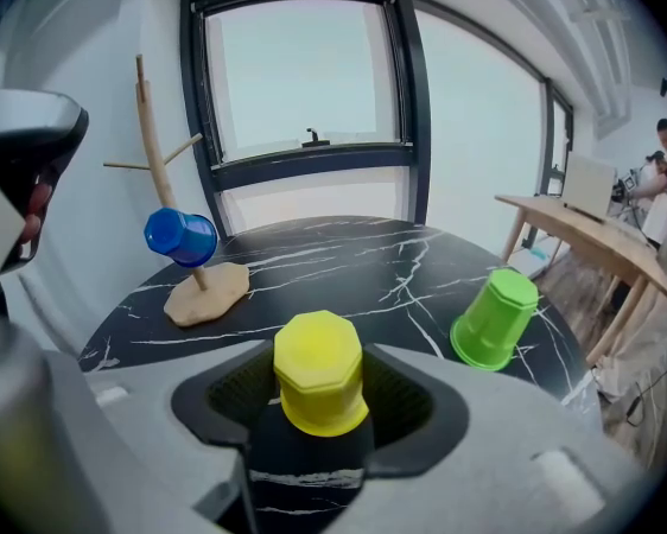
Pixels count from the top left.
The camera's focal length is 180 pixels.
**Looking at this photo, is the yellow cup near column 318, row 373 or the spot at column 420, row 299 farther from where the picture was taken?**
The spot at column 420, row 299

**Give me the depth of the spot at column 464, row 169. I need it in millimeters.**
843 mm

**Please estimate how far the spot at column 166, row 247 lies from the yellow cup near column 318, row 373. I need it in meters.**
0.177 m

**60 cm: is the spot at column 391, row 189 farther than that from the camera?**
Yes

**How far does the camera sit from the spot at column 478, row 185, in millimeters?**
926 mm

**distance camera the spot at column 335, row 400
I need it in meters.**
0.083 m

